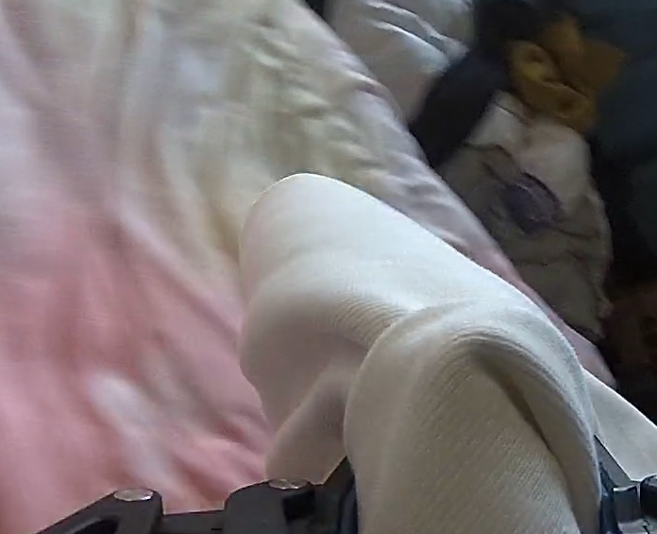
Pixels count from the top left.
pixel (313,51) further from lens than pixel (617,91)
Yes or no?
no
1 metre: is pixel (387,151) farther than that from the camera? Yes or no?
no
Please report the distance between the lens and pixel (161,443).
0.308 metres
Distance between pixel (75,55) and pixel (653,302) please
1.706 metres
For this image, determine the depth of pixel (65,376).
0.289 metres
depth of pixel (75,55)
0.349 metres
